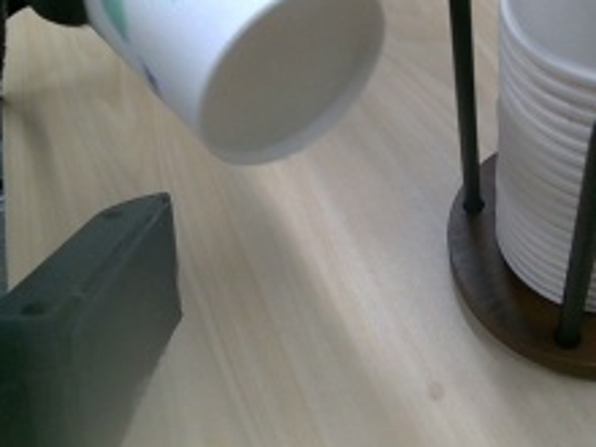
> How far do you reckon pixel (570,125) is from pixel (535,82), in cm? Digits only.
1.4
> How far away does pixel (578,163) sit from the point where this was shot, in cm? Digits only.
14.5
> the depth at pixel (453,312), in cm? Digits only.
22.1
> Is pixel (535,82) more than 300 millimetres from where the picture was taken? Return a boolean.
False
